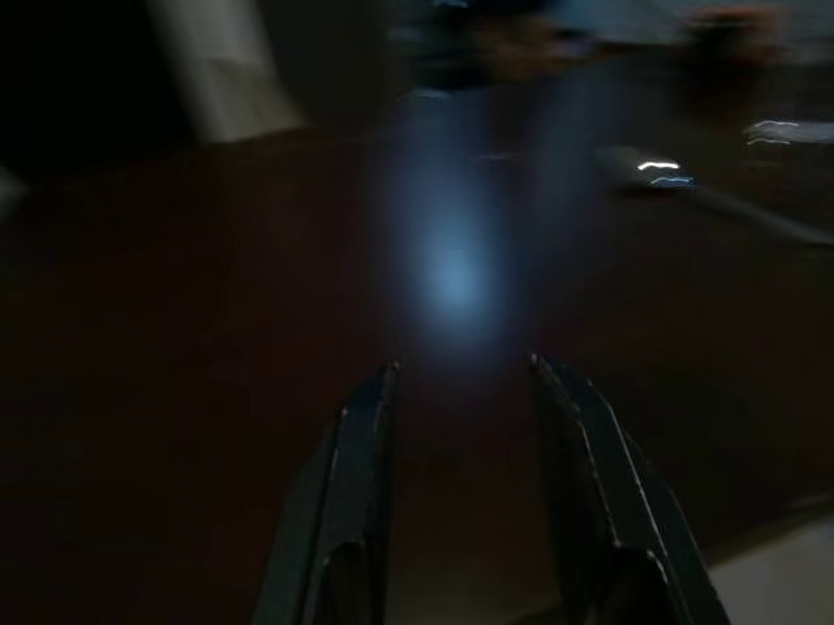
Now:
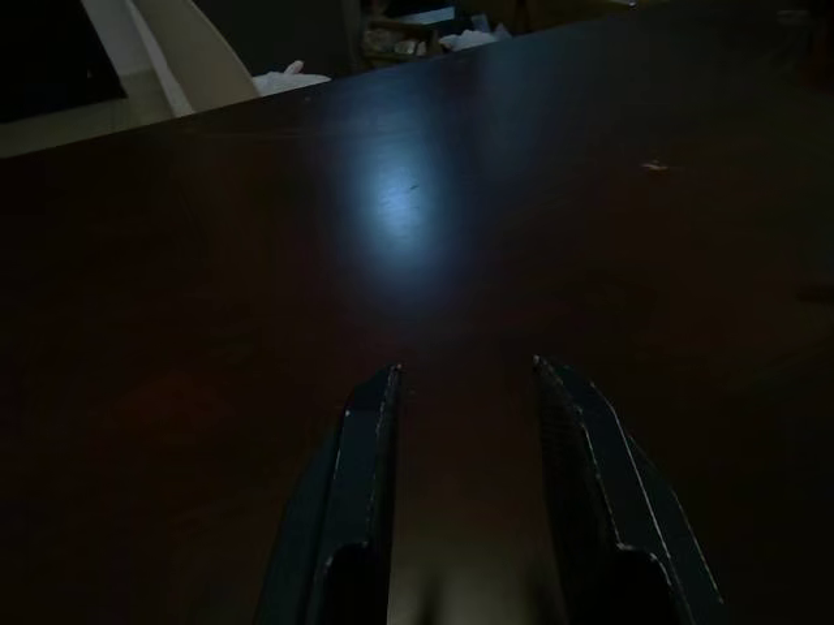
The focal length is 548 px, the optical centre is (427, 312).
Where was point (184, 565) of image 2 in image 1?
[213, 281]
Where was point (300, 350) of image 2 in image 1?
[281, 224]
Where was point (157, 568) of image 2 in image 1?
[202, 281]
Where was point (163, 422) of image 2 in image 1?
[213, 246]
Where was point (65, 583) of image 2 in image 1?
[166, 284]
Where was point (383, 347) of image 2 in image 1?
[320, 221]
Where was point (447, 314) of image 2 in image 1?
[355, 211]
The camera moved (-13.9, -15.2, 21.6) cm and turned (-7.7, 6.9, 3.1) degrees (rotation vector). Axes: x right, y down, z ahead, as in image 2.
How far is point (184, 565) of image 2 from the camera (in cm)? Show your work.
Match in image 1: (213, 281)
Lens distortion: small
With the camera's turn undone = (213, 281) rotated by (7.7, -6.9, -3.1) degrees = (125, 217)
Shift in y = 217 - 565 = -348 px
Pixels from centre = 217 - 312 = -95 px
Depth = (focal length × move down - pixels from centre × move ahead) / shift = (548 × (-15.2) - (-95) × 21.6) / (-348) = (-8329.6 - (-2052)) / (-348) = -6277.6 / (-348) = 18.0 cm
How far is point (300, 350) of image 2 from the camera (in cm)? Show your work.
Match in image 1: (281, 224)
Lens distortion: small
With the camera's turn undone = (281, 224) rotated by (7.7, -6.9, -3.1) degrees = (195, 151)
Shift in y = 151 - 350 = -199 px
Pixels from centre = 151 - 312 = -161 px
Depth = (focal length × move down - pixels from centre × move ahead) / shift = (548 × (-15.2) - (-161) × 21.6) / (-199) = (-8329.6 - (-3477.6)) / (-199) = -4852 / (-199) = 24.4 cm
